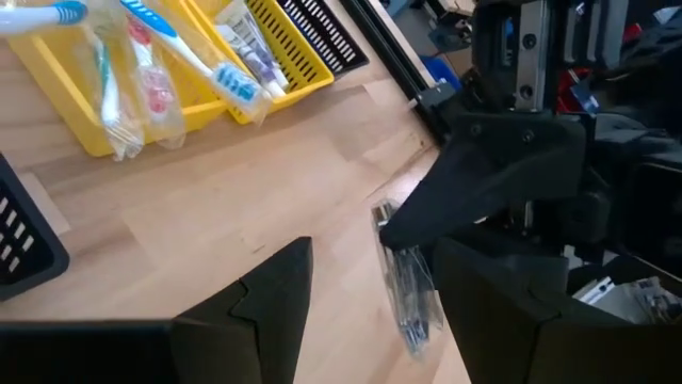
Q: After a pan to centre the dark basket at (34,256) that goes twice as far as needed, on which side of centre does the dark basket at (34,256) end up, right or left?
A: right
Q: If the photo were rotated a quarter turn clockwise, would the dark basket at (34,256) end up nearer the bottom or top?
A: top
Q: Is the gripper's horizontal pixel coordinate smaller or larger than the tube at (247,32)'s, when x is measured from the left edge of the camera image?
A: larger
